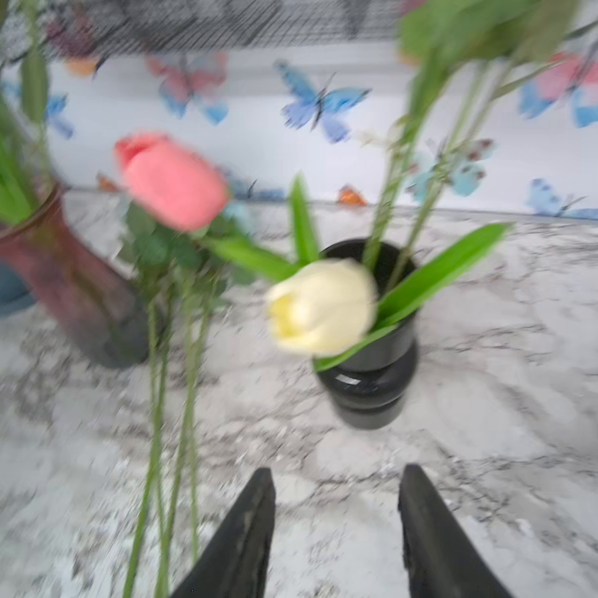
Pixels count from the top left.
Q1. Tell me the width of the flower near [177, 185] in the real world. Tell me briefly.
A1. The estimated width of the flower near [177, 185] is 3.1 cm.

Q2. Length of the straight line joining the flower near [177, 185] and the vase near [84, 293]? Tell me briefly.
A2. Going straight from the flower near [177, 185] to the vase near [84, 293] covers 29.1 cm.

